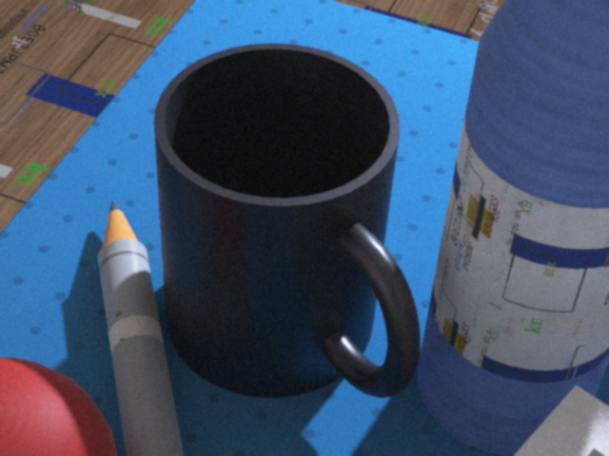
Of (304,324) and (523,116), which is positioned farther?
(304,324)

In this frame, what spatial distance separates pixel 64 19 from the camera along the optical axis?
1895mm

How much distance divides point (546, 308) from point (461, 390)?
54 millimetres

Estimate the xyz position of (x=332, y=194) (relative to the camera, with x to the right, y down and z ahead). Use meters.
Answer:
(0.008, -0.010, 0.339)

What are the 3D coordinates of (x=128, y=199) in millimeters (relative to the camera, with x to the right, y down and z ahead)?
(-68, -11, 463)

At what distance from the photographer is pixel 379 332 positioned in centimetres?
42.3

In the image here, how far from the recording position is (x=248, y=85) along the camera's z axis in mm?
393

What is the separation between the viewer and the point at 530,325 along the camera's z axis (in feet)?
1.124

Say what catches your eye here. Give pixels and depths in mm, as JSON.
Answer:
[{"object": "mug", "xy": [281, 259], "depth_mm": 351}]

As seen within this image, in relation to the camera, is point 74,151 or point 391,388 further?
point 74,151

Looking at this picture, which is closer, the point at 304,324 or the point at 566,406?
the point at 566,406

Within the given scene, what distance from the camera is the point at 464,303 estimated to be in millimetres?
353

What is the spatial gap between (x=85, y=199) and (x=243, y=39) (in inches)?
4.67

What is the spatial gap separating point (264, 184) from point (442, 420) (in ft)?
0.344

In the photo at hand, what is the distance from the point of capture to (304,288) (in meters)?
0.363

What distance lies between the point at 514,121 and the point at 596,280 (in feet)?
0.191

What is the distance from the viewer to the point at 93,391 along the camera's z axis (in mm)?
400

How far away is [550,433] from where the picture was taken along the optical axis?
307mm
